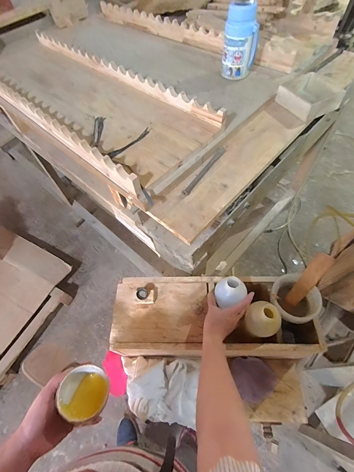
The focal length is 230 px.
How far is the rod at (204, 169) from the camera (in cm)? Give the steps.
Endpoints: (224, 148), (183, 195)
Actual size ≈ 17.6 cm
Size in pixels = sqrt((224 - 183)^2 + (195 - 148)^2) = 62 px
Distance = focal length * actual size / size in pixels = 230 * 17.6 / 62 = 65.3 cm
